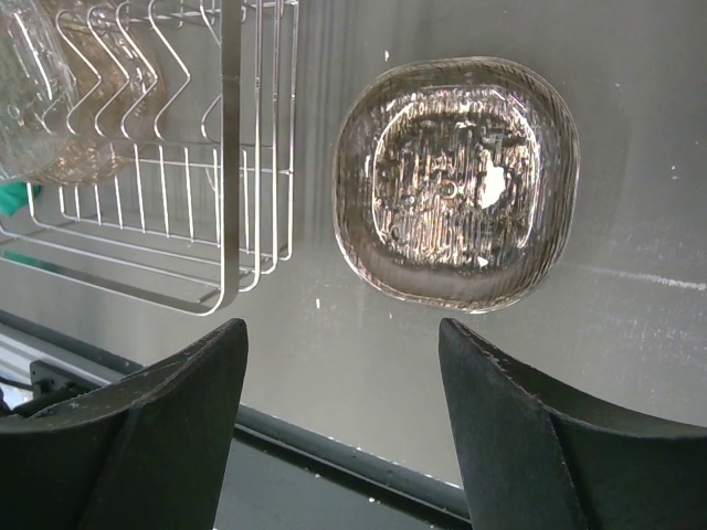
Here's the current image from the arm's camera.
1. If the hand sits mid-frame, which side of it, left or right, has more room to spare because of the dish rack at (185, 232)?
right
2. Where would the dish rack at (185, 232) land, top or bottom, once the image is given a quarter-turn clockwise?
top
